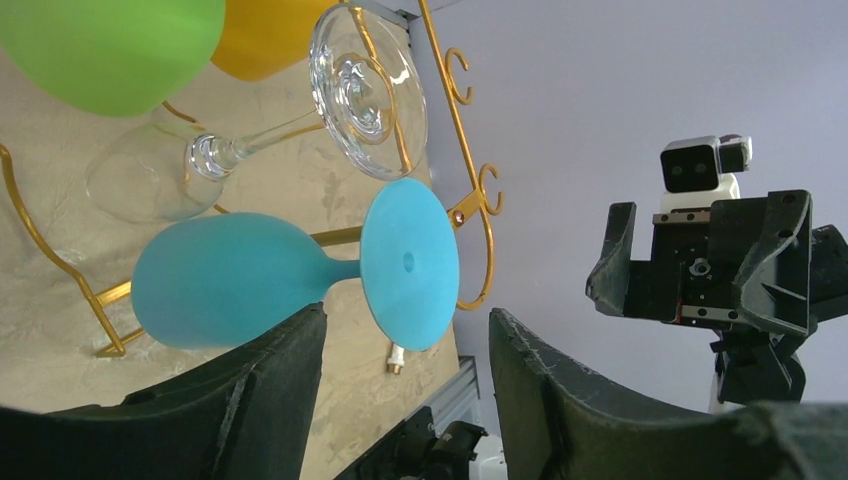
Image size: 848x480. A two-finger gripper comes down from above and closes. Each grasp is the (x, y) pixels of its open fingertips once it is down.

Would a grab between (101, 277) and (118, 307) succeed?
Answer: Yes

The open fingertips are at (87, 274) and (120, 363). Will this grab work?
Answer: Yes

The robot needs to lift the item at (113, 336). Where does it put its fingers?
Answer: [[42, 283], [82, 268]]

